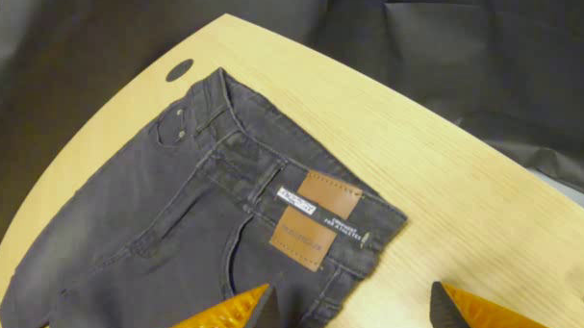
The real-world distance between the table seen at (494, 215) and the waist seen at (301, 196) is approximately 11.4 cm.
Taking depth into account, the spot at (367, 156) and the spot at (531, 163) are 114.2 cm apart.
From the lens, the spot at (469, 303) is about 10.3 cm away.
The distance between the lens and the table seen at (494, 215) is 14.3 cm.
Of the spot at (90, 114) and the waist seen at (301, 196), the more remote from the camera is the spot at (90, 114).
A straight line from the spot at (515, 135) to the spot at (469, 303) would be 110.3 cm long.
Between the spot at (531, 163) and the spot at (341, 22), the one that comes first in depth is the spot at (341, 22).
